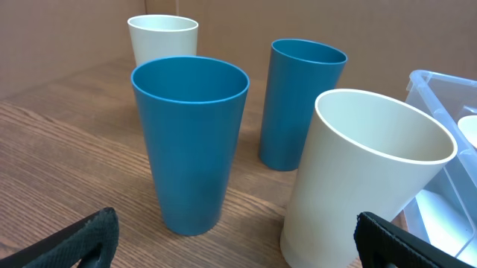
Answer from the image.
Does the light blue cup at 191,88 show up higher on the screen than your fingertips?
yes
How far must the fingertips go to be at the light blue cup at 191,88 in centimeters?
approximately 16.9 cm
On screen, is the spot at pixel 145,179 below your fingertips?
no
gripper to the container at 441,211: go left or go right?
right
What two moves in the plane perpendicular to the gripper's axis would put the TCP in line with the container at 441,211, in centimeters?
right: 27.2 cm; down: 16.1 cm
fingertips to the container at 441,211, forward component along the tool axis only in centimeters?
approximately 17.4 cm
